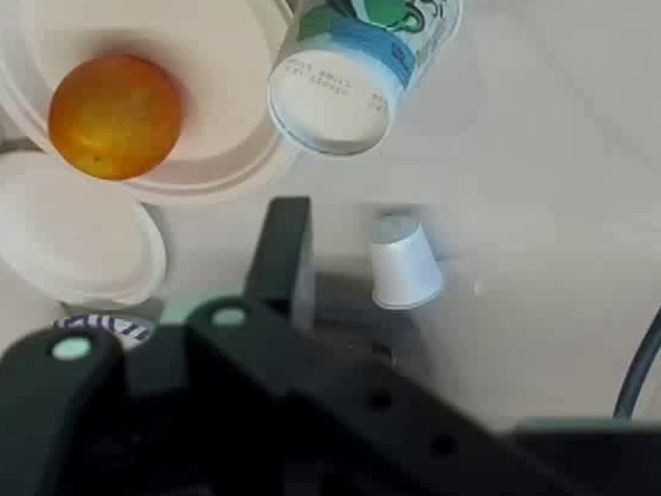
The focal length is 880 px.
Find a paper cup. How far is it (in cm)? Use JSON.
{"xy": [378, 12], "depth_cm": 41.6}
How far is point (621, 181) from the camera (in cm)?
53.9
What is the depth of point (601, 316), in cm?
60.8
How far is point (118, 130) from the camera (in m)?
0.524
